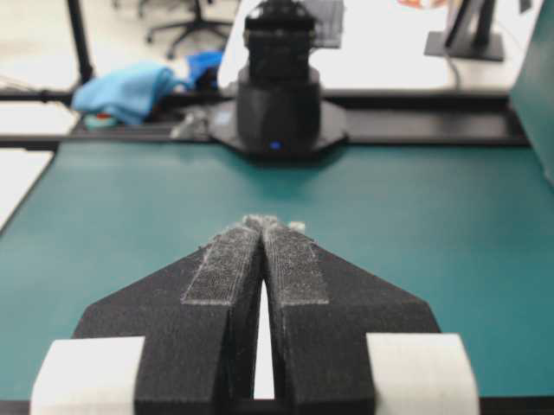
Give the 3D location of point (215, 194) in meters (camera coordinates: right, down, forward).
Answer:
(-0.072, -0.027, 0.708)

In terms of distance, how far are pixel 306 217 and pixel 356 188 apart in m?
0.094

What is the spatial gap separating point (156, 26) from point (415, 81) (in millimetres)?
2649

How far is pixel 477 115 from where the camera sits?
2.981ft

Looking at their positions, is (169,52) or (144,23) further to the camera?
(144,23)

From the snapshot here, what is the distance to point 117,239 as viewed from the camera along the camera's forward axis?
0.623 meters

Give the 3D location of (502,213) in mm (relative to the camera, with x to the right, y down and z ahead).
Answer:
(276, -2, 678)

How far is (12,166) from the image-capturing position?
1942 mm

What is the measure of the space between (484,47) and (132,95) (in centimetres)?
74.0

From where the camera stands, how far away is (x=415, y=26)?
129.1 cm

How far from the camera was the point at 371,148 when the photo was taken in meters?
0.818

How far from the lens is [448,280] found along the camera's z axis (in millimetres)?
571

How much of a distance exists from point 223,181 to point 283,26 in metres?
0.209

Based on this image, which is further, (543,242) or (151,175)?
(151,175)

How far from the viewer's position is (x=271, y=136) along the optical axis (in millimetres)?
745

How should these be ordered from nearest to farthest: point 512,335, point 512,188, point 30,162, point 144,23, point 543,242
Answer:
point 512,335, point 543,242, point 512,188, point 30,162, point 144,23

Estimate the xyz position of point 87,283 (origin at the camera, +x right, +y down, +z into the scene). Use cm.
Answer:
(-18.5, 6.8, 56.2)

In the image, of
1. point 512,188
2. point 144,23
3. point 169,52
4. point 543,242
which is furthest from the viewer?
point 144,23

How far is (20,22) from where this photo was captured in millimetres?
3595

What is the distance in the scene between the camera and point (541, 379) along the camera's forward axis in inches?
18.43

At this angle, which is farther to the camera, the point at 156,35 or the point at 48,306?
the point at 156,35

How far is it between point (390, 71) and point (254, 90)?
429 mm

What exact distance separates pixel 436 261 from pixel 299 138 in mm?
258
